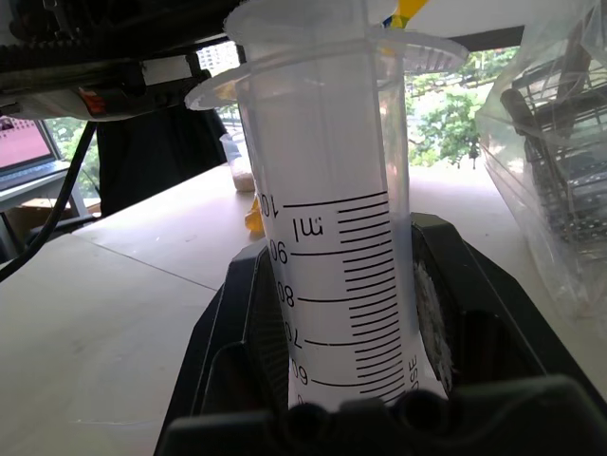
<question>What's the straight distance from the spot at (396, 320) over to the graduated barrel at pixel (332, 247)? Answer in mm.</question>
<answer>approx 24 mm</answer>
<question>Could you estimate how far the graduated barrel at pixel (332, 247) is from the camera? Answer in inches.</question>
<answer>It's 3.0 in away.</answer>
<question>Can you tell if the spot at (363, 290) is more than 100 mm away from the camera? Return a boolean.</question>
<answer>false</answer>
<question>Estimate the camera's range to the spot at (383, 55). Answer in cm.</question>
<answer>Looks like 7.1 cm.</answer>
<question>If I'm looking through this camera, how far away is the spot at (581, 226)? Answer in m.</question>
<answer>0.277 m.</answer>
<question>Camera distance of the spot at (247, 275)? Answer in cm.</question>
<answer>Somewhere near 8.0 cm.</answer>
